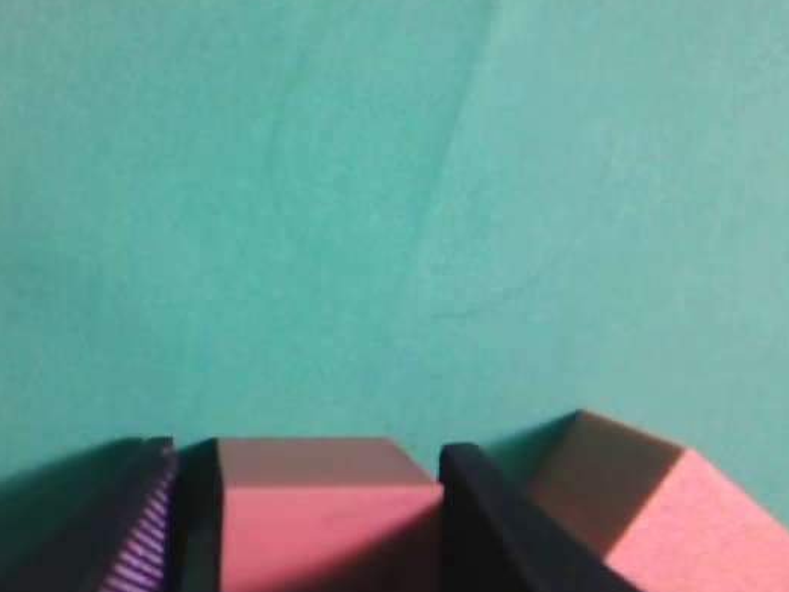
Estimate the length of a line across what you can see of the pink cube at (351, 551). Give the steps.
Real size ≈ 3.0 cm
Opposite edges: (221, 551), (436, 551)
Apparent size = 436 - 221 = 215 px
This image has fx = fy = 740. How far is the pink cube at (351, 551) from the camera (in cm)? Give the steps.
Distance from the camera = focal length × real size / apparent size = 740 × 3.0 / 215 = 10.3 cm
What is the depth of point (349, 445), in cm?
12.8
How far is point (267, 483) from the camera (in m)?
0.103
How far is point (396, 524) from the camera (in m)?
0.103
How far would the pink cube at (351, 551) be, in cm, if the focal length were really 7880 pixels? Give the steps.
Distance from the camera = focal length × real size / apparent size = 7880 × 3.0 / 215 = 110.0 cm
